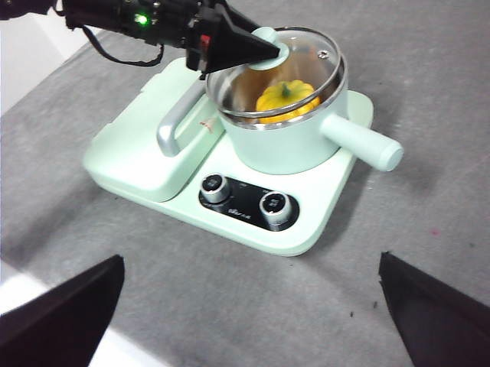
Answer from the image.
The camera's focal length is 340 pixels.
Query: Where do I need to move, side to side and up and down, to be pointing at the lid near (314, 53)?
a) left by 7 cm, then up by 7 cm
b) right by 7 cm, then up by 7 cm
c) right by 7 cm, then down by 7 cm
d) left by 7 cm, then down by 7 cm
Result: b
Query: Report the distance the lid near (314, 53) lies ahead of the fingertips along the gripper's heading.
a) 54 cm
b) 32 cm
Result: b
Query: How far are the gripper fingertips from the small steamer near (291, 146)?
a) 27 cm
b) 51 cm
Result: a
